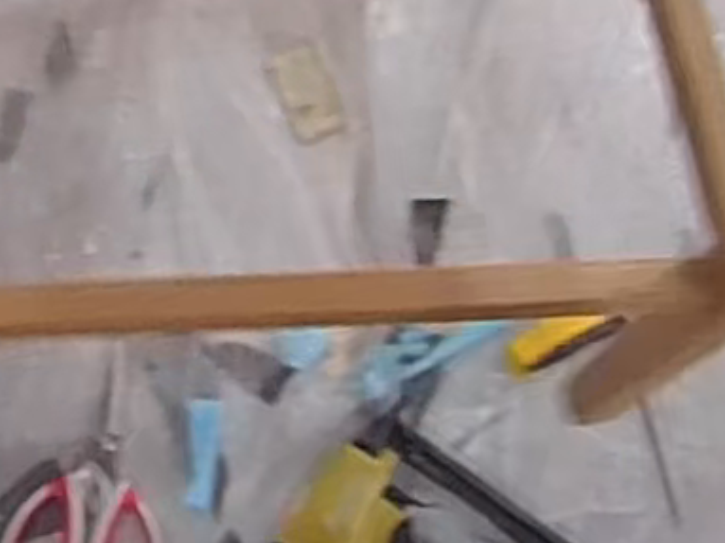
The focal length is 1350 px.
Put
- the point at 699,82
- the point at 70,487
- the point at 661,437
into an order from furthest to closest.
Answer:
the point at 661,437 → the point at 70,487 → the point at 699,82

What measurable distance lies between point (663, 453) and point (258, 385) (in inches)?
11.40

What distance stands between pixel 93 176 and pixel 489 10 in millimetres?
291

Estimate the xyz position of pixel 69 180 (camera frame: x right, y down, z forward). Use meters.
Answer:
(-0.190, -0.058, 0.883)

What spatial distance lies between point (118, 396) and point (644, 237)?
14.79 inches

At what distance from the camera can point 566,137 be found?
0.949 metres

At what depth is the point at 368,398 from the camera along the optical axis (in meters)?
0.896

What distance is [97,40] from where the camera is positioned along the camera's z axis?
890 millimetres

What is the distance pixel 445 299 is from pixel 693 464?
418 mm

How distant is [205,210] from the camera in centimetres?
88.7

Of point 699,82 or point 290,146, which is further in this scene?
point 290,146

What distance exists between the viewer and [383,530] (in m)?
0.866

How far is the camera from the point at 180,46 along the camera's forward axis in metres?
0.875

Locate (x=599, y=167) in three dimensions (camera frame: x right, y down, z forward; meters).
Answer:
(0.163, -0.071, 0.949)

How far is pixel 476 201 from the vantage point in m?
0.923

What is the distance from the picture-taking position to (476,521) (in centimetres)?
90.2

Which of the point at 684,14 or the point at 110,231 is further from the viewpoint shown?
the point at 110,231

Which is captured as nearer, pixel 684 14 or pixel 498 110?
pixel 684 14

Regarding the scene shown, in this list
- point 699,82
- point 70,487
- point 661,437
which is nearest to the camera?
point 699,82

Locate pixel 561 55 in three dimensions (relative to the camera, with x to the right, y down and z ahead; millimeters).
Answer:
(137, -148, 957)

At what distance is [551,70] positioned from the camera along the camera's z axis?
955 millimetres

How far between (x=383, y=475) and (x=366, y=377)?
69 mm

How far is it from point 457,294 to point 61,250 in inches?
14.51
